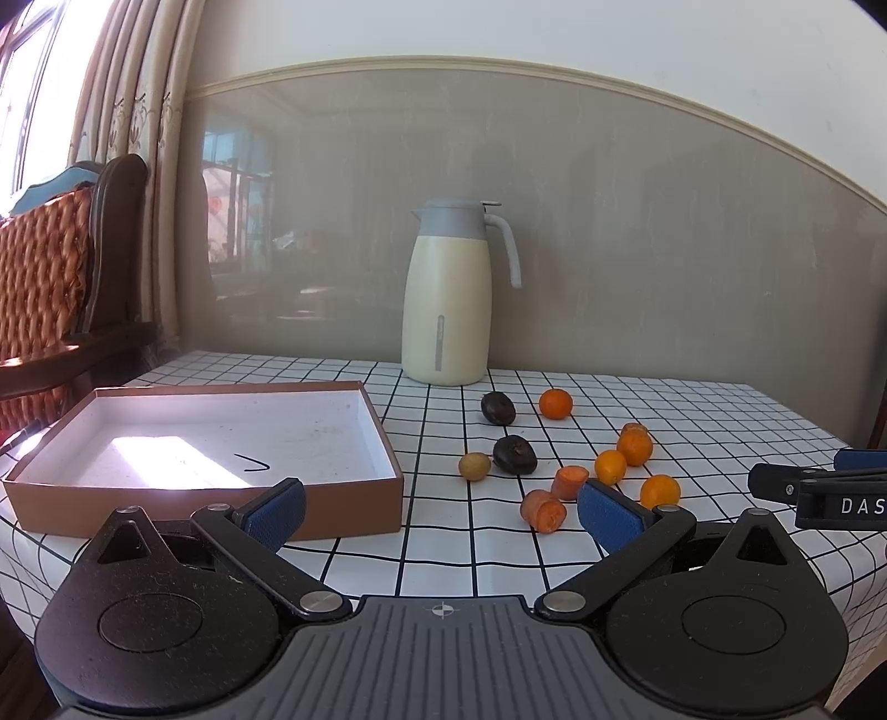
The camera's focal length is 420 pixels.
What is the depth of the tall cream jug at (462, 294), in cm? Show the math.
Real size ≈ 26.6 cm
Opposite edges: (454, 385), (471, 200)
Size in pixels = √((471 − 454)² + (385 − 200)²) = 186 px
Distance from the camera = focal length × real size / size in pixels = 420 × 26.6 / 186 = 60.1 cm
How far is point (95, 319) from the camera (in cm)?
52.4
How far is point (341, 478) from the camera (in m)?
0.342
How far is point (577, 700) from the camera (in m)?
0.039
